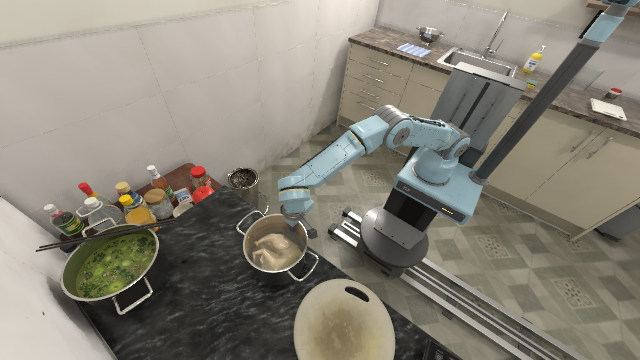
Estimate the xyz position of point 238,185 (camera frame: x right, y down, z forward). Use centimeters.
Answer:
(-56.7, 3.8, 168.7)

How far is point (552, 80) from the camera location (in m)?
0.761

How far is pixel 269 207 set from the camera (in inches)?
74.43

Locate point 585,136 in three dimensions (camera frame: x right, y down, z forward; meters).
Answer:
(1.705, -0.279, 1.558)

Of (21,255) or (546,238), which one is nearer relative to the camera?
(21,255)

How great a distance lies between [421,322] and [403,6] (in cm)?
257.9

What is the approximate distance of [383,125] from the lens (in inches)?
25.22

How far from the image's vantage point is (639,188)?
5.060 feet

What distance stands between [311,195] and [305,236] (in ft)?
4.174

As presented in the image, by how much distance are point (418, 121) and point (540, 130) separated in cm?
157.0

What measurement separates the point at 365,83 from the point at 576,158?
163.4cm

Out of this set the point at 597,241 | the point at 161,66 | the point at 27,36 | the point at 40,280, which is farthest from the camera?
the point at 597,241

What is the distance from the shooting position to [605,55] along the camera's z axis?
169.9cm

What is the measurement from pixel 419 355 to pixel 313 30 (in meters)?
1.949

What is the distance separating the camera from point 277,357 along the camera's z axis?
64.5cm

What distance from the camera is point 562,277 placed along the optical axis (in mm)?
1719

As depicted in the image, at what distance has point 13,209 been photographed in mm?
870

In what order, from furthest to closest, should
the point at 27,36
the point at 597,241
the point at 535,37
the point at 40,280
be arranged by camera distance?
the point at 597,241, the point at 535,37, the point at 27,36, the point at 40,280

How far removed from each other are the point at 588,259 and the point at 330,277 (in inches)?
89.61

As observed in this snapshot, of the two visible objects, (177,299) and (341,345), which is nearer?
(341,345)

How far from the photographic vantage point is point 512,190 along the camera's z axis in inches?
78.96

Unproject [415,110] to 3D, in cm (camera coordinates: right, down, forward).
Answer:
(83.3, -60.6, 211.7)

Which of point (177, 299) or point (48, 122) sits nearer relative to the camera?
point (177, 299)
